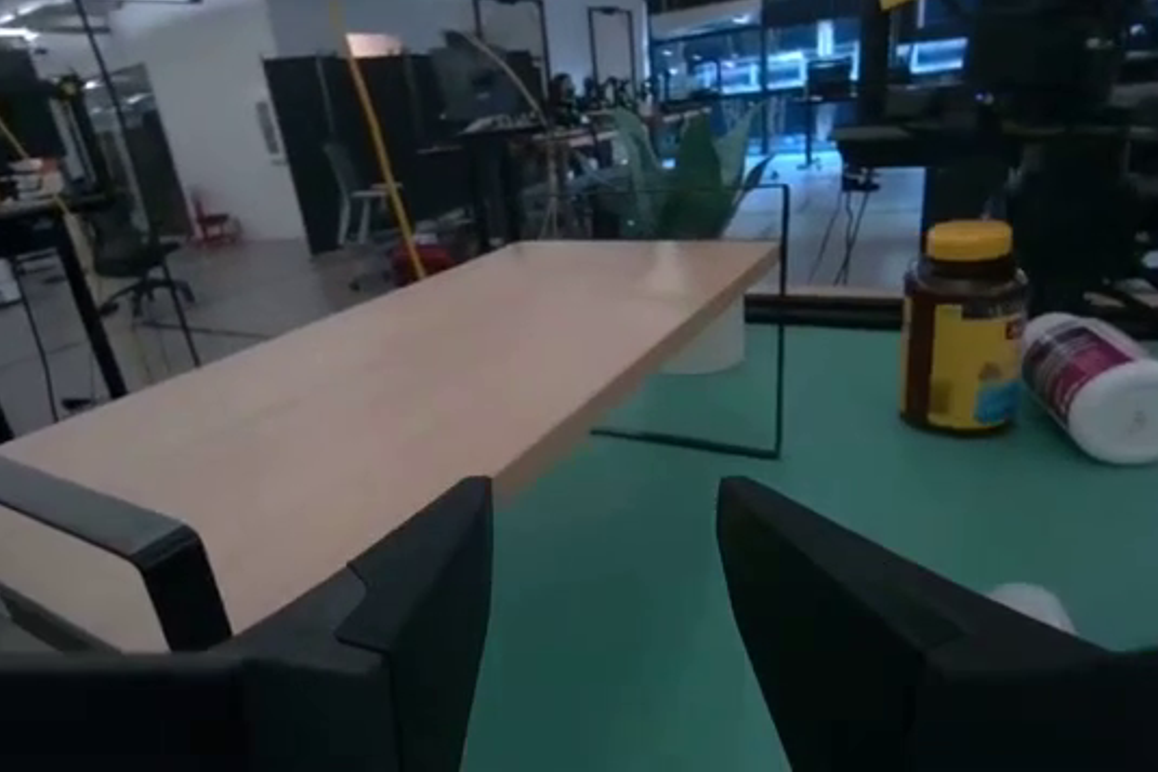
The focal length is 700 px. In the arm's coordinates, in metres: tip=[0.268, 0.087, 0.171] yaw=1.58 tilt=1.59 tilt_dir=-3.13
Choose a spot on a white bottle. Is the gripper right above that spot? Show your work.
White bottle: pixel (1126, 403)
Going straight down, the gripper lands at: (625, 686)
Error right in the image ≈ 0.307 m
Error up in the image ≈ 0.275 m
Image right, in the arm's axes = (cos(yaw), sin(yaw)) = (cos(1.58), sin(1.58)) = (-0.009, 1.000)
Image up, in the arm's axes = (-sin(yaw), cos(yaw)) = (-1.000, -0.009)
Move = error right × image right + error up × image up = 0.307 × (-0.009, 1.000) + 0.275 × (-1.000, -0.009) = (-0.278, 0.305) m
New position = tip + move = (0.268, 0.087) + (-0.278, 0.305) = (-0.010, 0.392) m
Distance to move = √((-0.278)² + 0.305²) = 0.413 m
Lined up (within 0.02 m)? 0.413 ≥ 0.02, so no
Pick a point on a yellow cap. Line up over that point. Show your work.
Yellow cap: pixel (962, 241)
Going straight down, the gripper lands at: (625, 686)
Error right in the image ≈ 0.252 m
Error up in the image ≈ 0.356 m
Image right, in the arm's axes = (cos(yaw), sin(yaw)) = (cos(1.58), sin(1.58)) = (-0.009, 1.000)
Image up, in the arm's axes = (-sin(yaw), cos(yaw)) = (-1.000, -0.009)
Move = error right × image right + error up × image up = 0.252 × (-0.009, 1.000) + 0.356 × (-1.000, -0.009) = (-0.358, 0.249) m
New position = tip + move = (0.268, 0.087) + (-0.358, 0.249) = (-0.090, 0.336) m
Distance to move = √((-0.358)² + 0.249²) = 0.436 m
Already lined up (within 0.02 m)? 0.436 ≥ 0.02, so no
